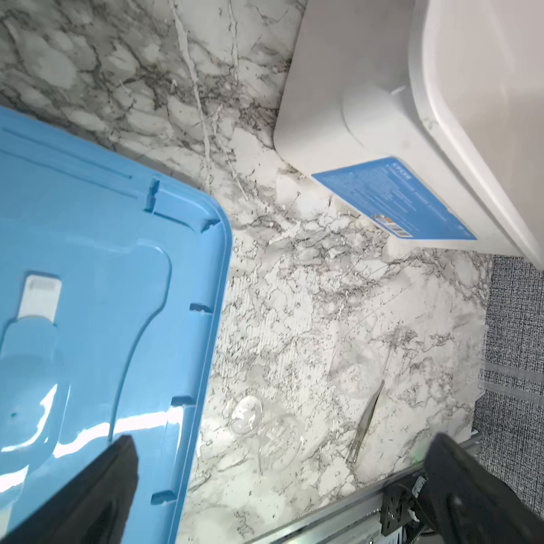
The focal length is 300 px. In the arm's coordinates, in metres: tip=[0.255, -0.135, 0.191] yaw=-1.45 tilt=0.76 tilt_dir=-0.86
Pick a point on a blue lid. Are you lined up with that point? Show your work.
Blue lid: at (31, 265)
Going straight down, the gripper lands at: (134, 336)
Offset right in the image ~ -0.059 m
Offset up in the image ~ 0.053 m
Image right, in the arm's axes = (cos(yaw), sin(yaw)) = (cos(-1.45), sin(-1.45)) = (0.121, -0.993)
Image up, in the arm's axes = (-sin(yaw), cos(yaw)) = (0.993, 0.121)
Move = offset right * image right + offset up * image up = -0.059 * (0.121, -0.993) + 0.053 * (0.993, 0.121) = (0.045, 0.065) m
Goal = tip + move = (0.255, -0.135) + (0.045, 0.065) = (0.300, -0.070) m
Distance to move = sqrt(0.045**2 + 0.065**2) = 0.079 m
Lined up (within 0.02 m)? 0.079 >= 0.02, so no
